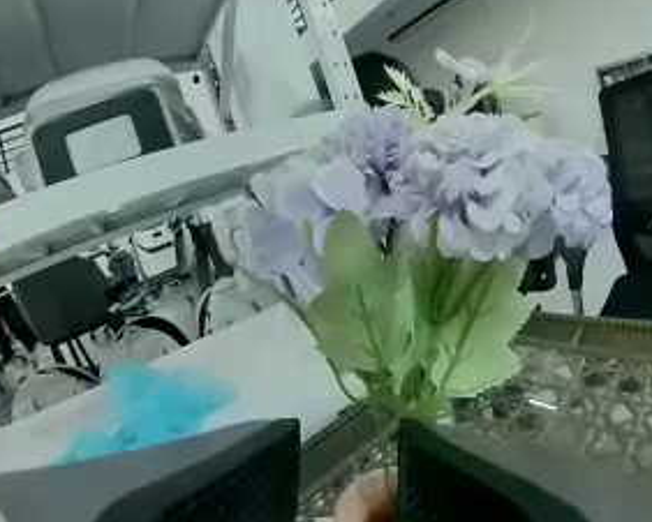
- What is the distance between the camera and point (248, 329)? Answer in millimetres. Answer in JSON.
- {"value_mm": 971}
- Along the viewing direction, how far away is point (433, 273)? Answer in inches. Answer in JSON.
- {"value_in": 4.6}
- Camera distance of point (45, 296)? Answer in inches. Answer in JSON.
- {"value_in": 57.9}
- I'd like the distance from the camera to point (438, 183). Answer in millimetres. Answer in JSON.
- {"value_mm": 98}
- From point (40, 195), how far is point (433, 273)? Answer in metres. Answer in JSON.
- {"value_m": 0.442}
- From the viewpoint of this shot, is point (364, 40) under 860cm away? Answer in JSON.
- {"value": true}
